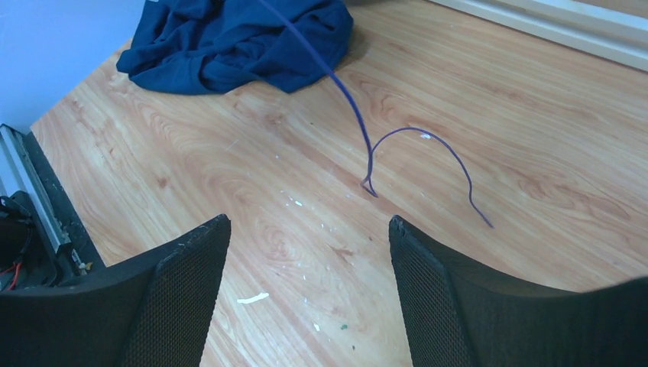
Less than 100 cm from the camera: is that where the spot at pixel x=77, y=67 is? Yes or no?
yes
